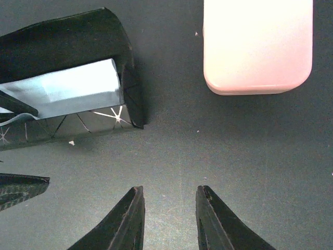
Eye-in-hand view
What's the spacing between the jaw tips and the case near 68,52?
1) 0.075 meters
2) 0.147 meters
Answer:
2)
Say whether I should move up or down, in my camera's view, to point at the pale blue cloth near 68,88.
1) up
2) down
Answer:
1)
The pale blue cloth near 68,88 sideways from the fingers: how far?
1) left 0.095 meters
2) right 0.095 meters
Answer:
1)
